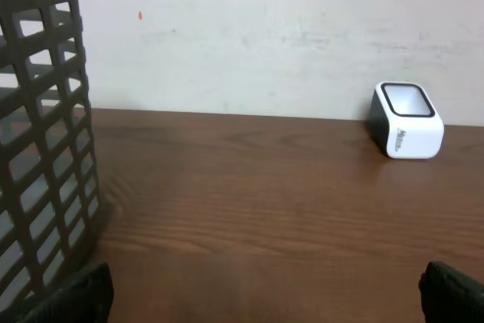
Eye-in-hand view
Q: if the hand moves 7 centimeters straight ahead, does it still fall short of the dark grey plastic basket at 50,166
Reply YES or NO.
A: YES
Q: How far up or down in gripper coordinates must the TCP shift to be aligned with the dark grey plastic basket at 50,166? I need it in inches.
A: Down: 0.8 inches
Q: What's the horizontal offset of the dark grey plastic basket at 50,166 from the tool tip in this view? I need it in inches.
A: Left: 5.7 inches
